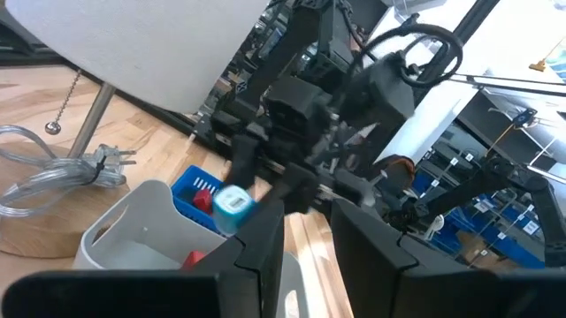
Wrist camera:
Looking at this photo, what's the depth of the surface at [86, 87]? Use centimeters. 59.3 centimeters
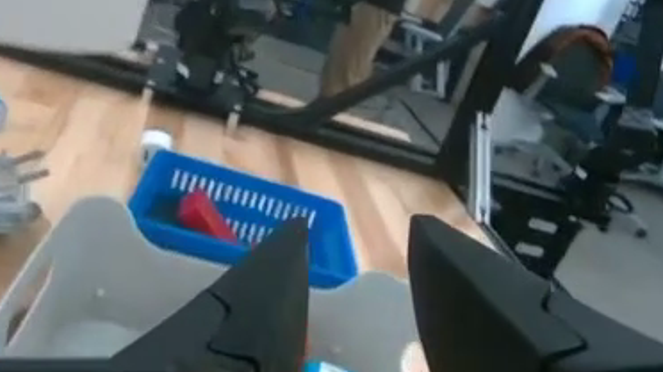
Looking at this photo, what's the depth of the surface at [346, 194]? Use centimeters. 66.2 centimeters
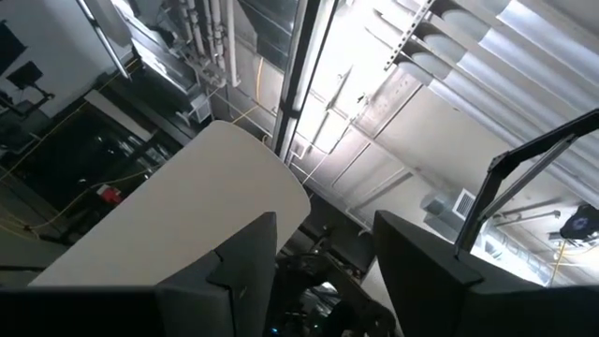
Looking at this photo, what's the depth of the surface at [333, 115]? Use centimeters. 332.4 centimeters
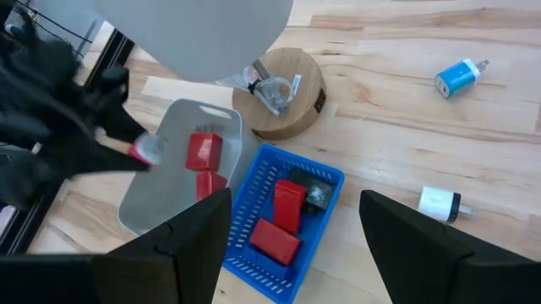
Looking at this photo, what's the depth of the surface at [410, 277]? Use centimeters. 7.4 centimeters
